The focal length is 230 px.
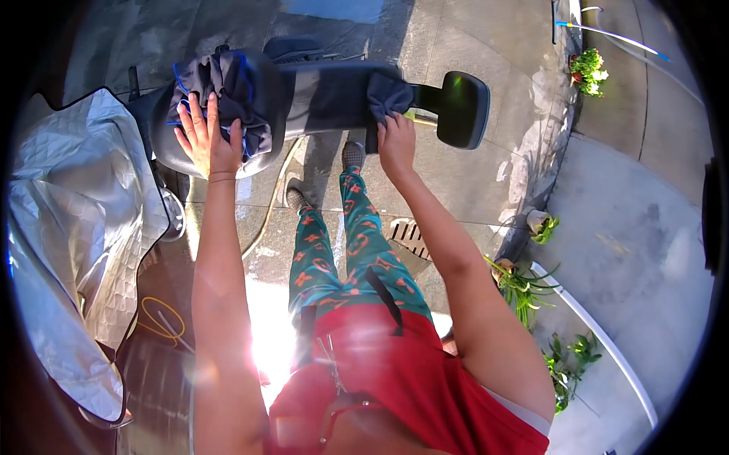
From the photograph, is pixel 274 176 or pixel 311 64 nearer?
pixel 311 64

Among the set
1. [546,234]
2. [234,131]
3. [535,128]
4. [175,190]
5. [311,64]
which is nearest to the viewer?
[234,131]

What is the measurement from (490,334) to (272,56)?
0.899m

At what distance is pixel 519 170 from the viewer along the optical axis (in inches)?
59.58

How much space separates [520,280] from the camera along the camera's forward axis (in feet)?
5.790

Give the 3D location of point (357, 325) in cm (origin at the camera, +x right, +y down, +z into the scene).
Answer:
(-1.4, 19.2, 37.5)

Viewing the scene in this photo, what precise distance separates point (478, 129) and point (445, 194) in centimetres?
110.3

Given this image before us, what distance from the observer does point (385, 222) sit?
1396mm

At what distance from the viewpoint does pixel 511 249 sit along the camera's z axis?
6.421 ft

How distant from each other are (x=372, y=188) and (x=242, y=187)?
2.277 feet

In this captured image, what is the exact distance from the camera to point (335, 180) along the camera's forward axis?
118.2 cm

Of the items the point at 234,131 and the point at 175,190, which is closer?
the point at 234,131

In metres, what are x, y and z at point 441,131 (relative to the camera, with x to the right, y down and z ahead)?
(0.166, -0.181, 0.464)

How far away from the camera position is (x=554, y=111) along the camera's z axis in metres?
1.289

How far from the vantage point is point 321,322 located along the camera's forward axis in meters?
0.384

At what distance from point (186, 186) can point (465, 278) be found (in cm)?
126.6

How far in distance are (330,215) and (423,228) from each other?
36.14 inches

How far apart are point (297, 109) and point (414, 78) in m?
0.844

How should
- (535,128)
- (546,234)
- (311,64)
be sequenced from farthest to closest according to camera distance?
(546,234) → (535,128) → (311,64)

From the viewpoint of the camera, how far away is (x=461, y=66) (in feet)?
3.367

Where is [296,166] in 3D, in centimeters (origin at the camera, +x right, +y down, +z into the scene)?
(-33.5, -23.6, 108.5)

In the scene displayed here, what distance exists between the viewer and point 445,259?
0.374 metres
